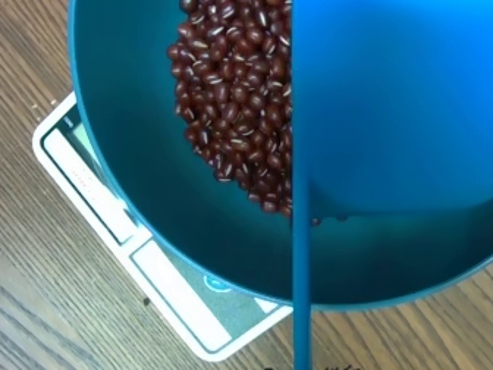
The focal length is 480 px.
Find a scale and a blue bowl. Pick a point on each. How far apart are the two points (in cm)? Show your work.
Scale: pixel (219, 317), depth ≈ 24.4 cm
Blue bowl: pixel (388, 259), depth ≈ 18.1 cm
Offset across the image ≈ 8.4 cm
Depth offset = 24.4 − 18.1 = 6.3 cm
Distance = √(offset across the image² + depth offset²) = √(8.4² + 6.3²) = 10.5 cm
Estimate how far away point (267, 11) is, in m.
0.18
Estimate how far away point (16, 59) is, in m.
0.25
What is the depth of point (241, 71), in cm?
18.4
